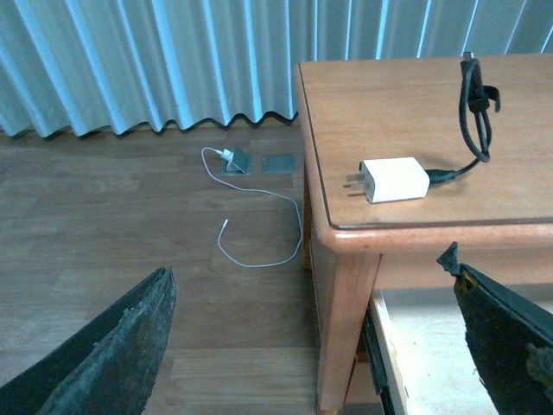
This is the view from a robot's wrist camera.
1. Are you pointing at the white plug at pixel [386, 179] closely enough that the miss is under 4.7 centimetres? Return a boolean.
False
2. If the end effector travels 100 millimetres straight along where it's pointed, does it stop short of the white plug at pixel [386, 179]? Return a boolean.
True
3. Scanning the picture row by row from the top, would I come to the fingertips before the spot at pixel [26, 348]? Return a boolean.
True
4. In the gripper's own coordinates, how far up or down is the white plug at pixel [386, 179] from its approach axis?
5.0 centimetres down
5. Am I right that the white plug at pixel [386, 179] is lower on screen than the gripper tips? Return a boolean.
False
